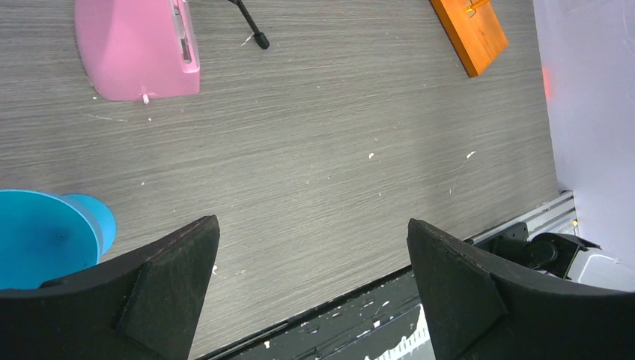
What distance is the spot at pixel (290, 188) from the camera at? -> approximately 442 mm
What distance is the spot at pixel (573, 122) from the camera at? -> approximately 728 mm
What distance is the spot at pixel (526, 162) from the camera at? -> approximately 691 mm
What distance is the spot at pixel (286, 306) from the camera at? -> approximately 437 mm
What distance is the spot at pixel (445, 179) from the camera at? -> approximately 578 mm
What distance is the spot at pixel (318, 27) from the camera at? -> approximately 465 mm
